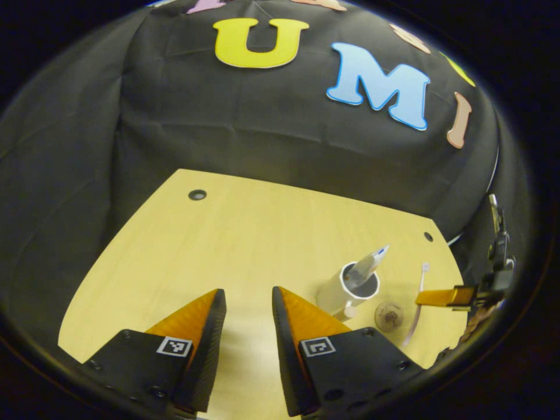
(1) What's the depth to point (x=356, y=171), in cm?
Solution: It's 64.7 centimetres away.
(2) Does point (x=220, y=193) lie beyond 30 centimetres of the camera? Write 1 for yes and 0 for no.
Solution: 1
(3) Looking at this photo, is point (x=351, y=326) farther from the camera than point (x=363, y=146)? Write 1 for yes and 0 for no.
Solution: 0
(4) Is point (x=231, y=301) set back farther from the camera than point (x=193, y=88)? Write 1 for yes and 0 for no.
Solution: 0
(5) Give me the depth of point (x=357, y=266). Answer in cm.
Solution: About 26.4 centimetres from the camera.
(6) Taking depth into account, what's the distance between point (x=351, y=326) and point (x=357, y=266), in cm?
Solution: I'd say 16.0 centimetres.
